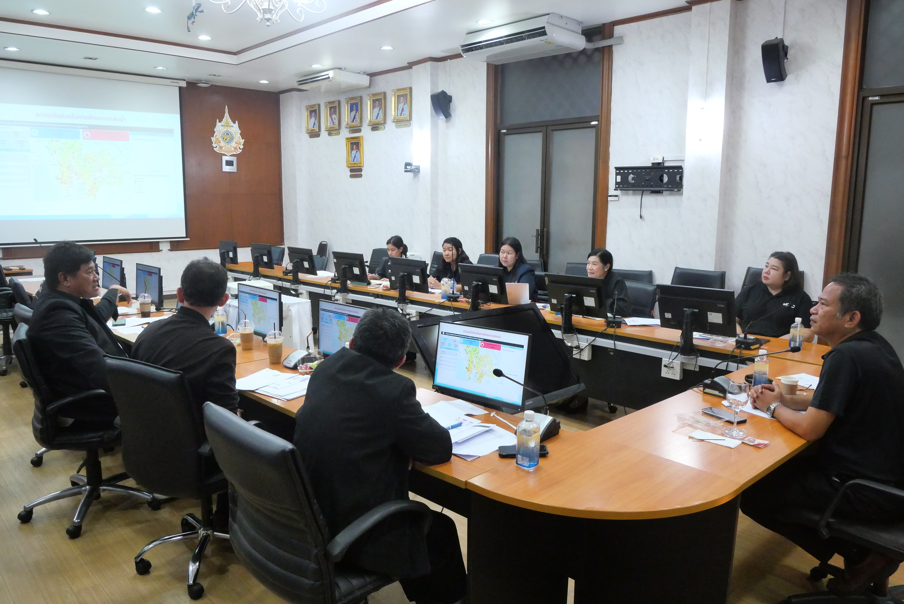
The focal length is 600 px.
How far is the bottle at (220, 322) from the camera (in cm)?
401.2
